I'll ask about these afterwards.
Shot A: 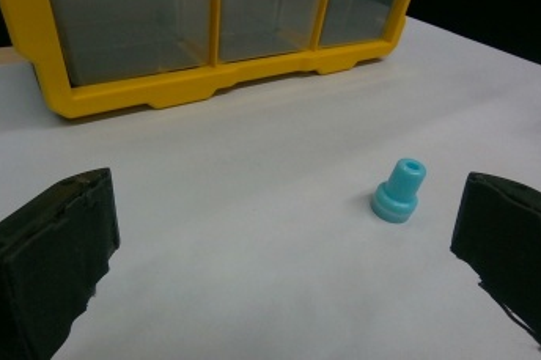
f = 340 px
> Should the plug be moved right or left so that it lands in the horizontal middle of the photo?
left
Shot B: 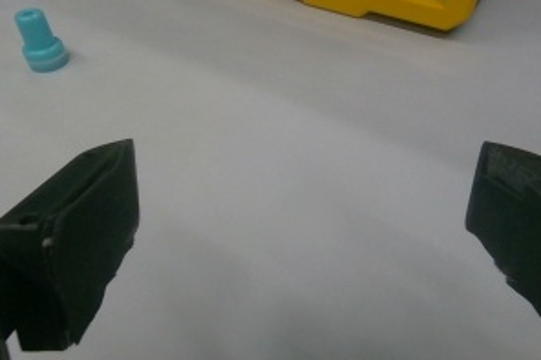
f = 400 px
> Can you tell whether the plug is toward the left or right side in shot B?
left
